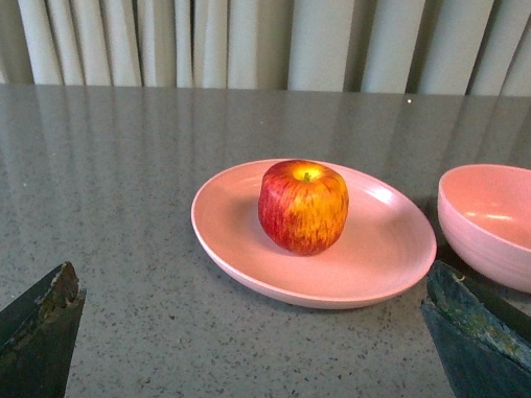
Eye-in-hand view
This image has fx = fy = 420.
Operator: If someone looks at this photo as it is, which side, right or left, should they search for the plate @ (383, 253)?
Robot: right
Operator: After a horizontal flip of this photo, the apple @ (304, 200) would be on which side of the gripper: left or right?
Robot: left
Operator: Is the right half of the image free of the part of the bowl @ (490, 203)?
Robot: no
